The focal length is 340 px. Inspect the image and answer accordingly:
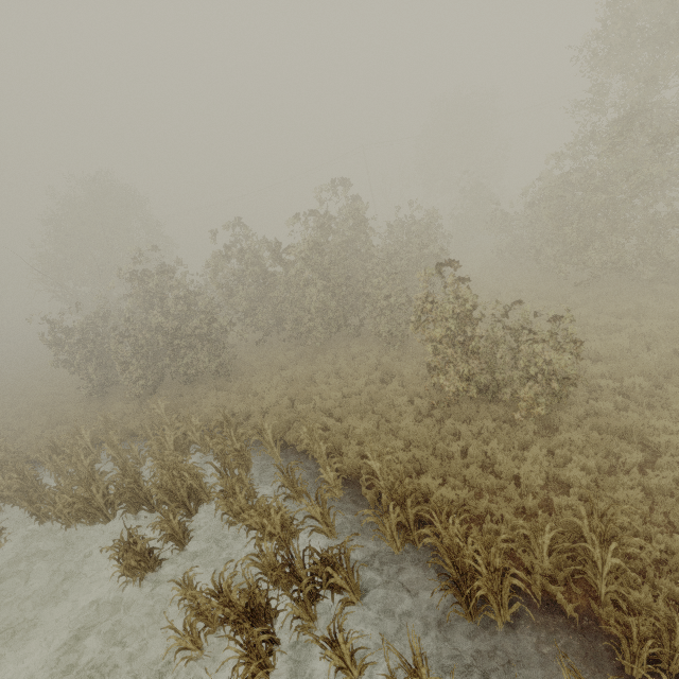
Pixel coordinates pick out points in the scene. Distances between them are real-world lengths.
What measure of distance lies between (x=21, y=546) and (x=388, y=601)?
11.8 m

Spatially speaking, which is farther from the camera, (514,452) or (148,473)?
(148,473)

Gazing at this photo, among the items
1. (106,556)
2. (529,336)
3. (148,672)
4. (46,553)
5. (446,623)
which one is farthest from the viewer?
(46,553)

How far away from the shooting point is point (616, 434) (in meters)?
8.11

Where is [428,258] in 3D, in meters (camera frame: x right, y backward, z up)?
(5.02, -19.23, 4.60)

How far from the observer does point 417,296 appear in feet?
34.3

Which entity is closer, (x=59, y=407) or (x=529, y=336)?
(x=529, y=336)

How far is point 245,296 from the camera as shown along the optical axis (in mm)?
18219

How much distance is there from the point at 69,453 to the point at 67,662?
675cm

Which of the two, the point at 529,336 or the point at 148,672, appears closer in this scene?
the point at 148,672

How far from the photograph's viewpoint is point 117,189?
30.3 meters

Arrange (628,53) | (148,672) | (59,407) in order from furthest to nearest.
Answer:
(59,407)
(628,53)
(148,672)

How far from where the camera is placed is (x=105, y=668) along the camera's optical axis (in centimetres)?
699

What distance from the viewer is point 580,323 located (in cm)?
1320

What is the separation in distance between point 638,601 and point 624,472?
9.35ft

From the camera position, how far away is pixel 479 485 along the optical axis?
25.8 feet

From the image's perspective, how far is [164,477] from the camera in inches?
366

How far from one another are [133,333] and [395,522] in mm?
16784

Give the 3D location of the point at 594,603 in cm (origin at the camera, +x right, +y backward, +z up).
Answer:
(417, -554, -430)

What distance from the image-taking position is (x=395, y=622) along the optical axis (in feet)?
20.1
